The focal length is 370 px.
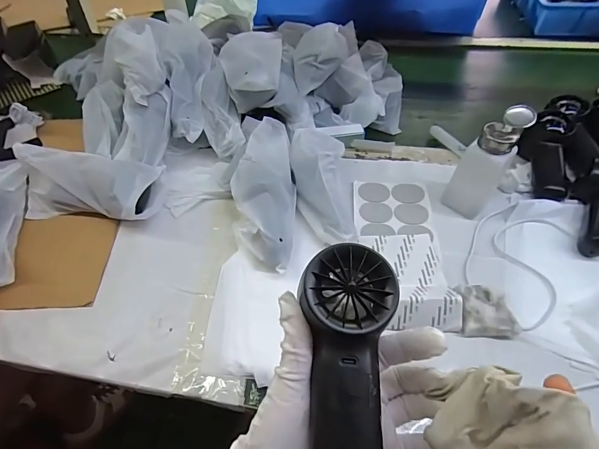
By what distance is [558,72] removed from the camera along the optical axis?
3.706 feet

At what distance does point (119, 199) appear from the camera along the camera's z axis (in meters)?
0.496

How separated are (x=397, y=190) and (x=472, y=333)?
239 millimetres

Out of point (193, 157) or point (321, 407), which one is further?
point (193, 157)

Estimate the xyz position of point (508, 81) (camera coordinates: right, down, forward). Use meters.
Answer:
(0.662, -0.459, 1.231)

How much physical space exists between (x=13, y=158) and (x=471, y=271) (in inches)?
27.21

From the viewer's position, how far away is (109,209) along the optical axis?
50.9 centimetres

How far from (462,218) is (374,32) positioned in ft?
2.133

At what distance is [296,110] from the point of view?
24.08 inches

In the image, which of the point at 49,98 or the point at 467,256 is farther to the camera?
the point at 49,98

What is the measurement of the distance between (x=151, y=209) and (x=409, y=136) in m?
0.482

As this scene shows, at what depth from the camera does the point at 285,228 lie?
1.583 feet

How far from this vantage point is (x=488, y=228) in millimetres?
534

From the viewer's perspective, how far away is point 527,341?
42.8 cm

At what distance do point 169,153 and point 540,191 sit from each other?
1.953 ft

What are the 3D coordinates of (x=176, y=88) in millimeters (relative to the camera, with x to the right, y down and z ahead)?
(-210, -232, 607)

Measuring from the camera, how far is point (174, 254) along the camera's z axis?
0.504 meters

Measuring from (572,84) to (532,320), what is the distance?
0.983 metres

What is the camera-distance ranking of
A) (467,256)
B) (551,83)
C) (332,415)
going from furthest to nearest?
(551,83) > (467,256) > (332,415)

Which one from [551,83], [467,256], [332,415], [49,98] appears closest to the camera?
[332,415]

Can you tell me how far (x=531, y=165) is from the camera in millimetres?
603

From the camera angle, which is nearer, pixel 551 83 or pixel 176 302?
pixel 176 302

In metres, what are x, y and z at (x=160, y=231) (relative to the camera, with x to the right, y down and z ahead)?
(-0.206, 0.011, 0.525)
